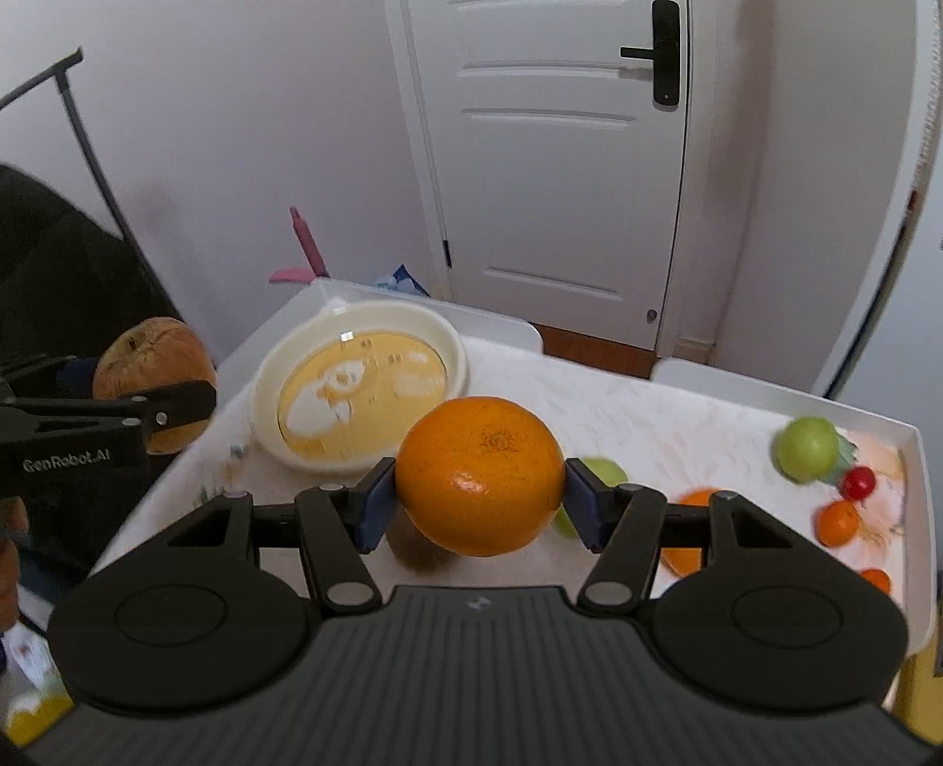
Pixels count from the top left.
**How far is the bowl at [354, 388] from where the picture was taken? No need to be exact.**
40 cm.

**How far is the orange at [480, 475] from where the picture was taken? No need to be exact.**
12 cm.

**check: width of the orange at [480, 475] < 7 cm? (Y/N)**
Y

